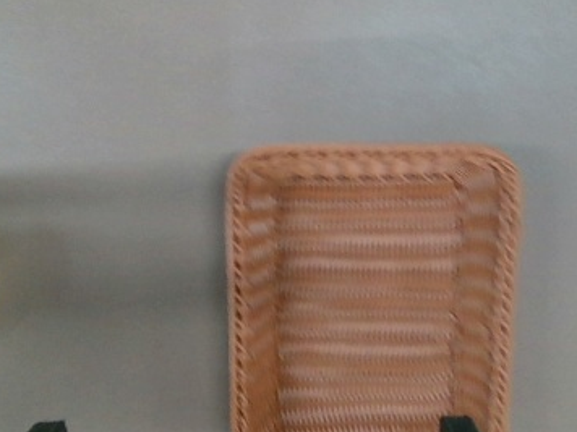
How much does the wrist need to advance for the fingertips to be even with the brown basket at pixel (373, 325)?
42.2 centimeters.
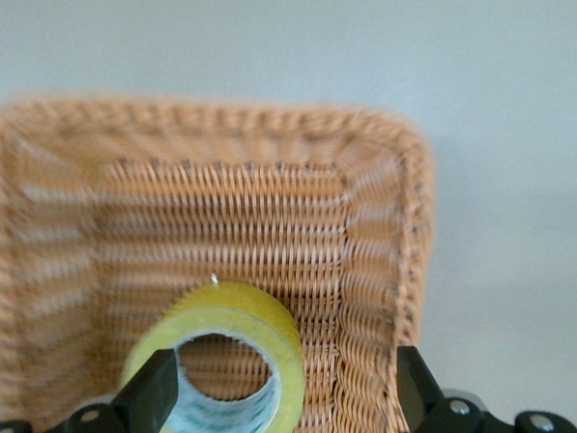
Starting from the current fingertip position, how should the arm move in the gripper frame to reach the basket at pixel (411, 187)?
Right 6.4 centimeters; up 7.1 centimeters; forward 4.4 centimeters.
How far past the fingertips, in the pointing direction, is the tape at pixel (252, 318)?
5.5 centimeters.
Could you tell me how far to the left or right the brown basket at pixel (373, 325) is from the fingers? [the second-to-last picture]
Right 8.7 centimeters.
